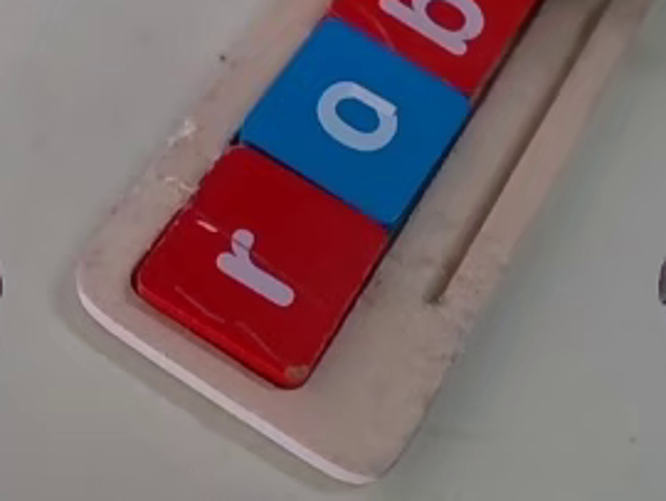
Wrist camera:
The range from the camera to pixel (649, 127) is 19 cm.
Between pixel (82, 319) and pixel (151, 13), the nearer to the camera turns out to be pixel (82, 319).
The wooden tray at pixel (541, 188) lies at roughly 18 cm from the camera.
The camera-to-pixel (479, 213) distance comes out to 17 cm.
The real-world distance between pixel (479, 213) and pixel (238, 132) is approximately 4 cm.
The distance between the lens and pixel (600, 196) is 18 cm.
